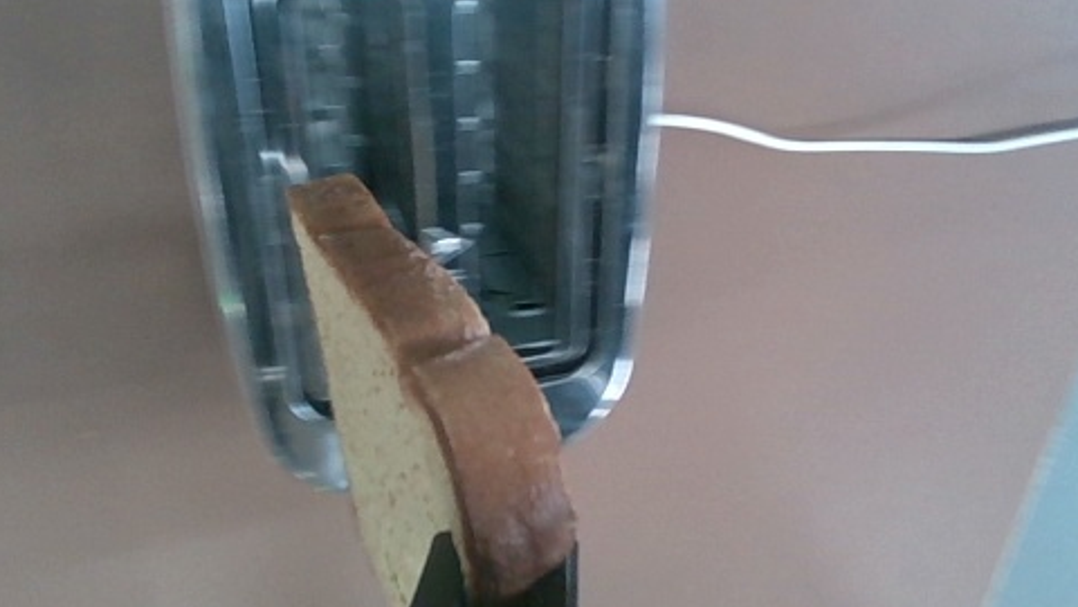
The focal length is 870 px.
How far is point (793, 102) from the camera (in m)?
0.546
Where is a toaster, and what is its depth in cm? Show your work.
Location: (416, 66)
Edges: (187, 136), (656, 119)
Size in the image = √((656 - 187)² + (136 - 119)²) = 469 px
True size ≈ 15.7 cm
Distance from the camera = focal length × true size / size in the image = 870 × 15.7 / 469 = 29.1 cm
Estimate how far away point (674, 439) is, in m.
0.640
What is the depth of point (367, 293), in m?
0.176
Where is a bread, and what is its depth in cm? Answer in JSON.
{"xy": [432, 426], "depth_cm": 14.8}
